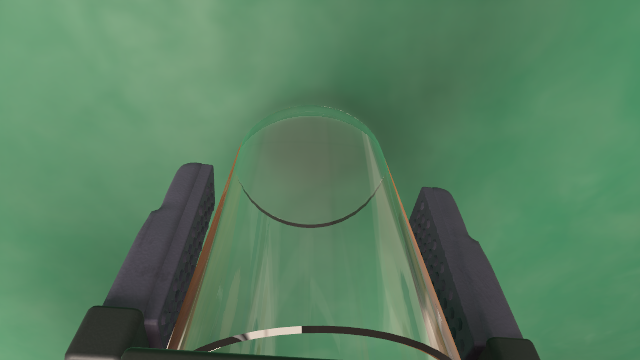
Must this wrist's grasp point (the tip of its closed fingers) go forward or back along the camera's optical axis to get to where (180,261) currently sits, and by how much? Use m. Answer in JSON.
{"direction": "back", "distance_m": 0.038}

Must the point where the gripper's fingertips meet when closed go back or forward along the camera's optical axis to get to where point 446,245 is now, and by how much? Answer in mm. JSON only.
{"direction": "back", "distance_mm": 23}

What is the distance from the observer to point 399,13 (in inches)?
5.50

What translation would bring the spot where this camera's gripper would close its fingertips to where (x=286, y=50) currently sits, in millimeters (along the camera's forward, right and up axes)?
(17, -12, 54)

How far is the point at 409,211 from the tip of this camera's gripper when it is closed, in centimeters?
8.4

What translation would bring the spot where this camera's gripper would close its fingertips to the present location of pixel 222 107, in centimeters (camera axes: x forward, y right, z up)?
(3.0, -3.9, 3.5)

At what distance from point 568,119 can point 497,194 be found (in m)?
0.046

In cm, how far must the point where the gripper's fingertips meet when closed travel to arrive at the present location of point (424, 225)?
3.6

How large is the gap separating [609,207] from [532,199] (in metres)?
0.043

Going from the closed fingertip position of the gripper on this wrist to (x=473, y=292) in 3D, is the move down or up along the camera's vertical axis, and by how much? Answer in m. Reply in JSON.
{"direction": "down", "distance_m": 0.023}

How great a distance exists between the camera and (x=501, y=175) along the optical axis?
7.35 inches

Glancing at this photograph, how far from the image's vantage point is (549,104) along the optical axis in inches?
6.45

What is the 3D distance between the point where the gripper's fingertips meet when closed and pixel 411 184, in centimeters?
7.4

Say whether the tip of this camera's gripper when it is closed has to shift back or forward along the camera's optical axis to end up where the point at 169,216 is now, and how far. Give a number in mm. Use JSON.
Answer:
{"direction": "back", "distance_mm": 29}

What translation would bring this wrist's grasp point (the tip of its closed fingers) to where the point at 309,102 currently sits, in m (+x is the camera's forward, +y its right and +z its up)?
(0.030, -0.003, 0.037)

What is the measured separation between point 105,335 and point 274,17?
0.368 ft

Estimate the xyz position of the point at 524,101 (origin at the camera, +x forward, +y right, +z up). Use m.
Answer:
(0.163, 0.085, 0.033)

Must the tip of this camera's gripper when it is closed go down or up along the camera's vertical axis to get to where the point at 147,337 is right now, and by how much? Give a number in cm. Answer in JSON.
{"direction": "down", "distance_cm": 2.8}

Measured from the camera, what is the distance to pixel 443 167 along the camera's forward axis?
0.600 feet

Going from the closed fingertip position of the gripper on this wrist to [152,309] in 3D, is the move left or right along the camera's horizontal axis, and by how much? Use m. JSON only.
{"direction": "left", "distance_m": 0.034}
